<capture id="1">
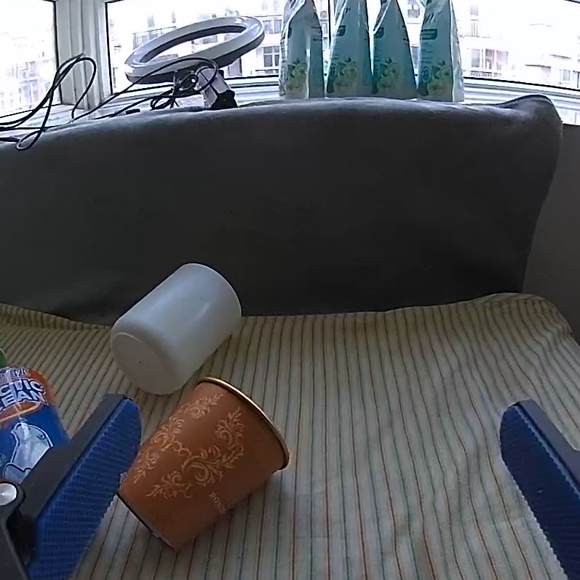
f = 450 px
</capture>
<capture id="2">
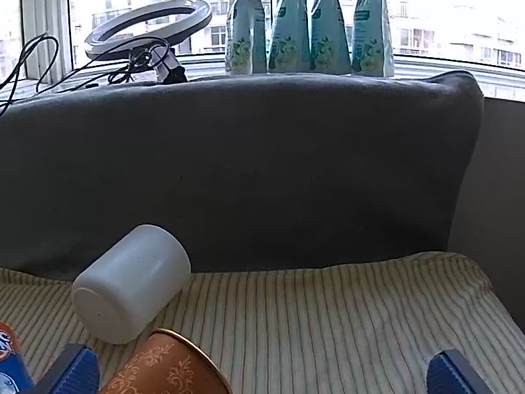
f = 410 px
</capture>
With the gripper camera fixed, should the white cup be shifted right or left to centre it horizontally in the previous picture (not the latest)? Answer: Right
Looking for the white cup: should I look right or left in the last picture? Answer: Left
